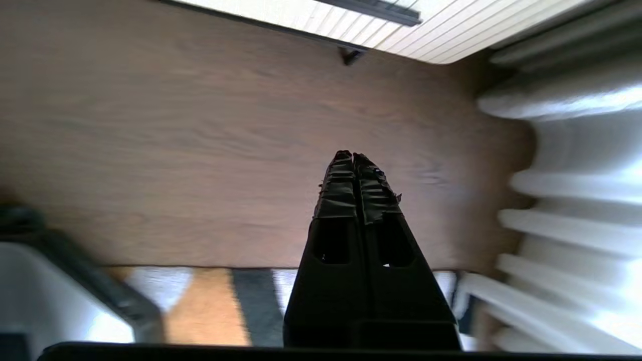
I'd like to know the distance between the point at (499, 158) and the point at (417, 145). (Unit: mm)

I get 234 millimetres.

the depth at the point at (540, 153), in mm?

It's about 772 millimetres away.

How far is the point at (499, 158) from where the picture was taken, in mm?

It's about 799 millimetres away.

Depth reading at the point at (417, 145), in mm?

The depth is 739 millimetres.

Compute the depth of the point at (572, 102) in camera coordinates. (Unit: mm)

I'd estimate 612 millimetres.

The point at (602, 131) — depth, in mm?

About 637 millimetres.

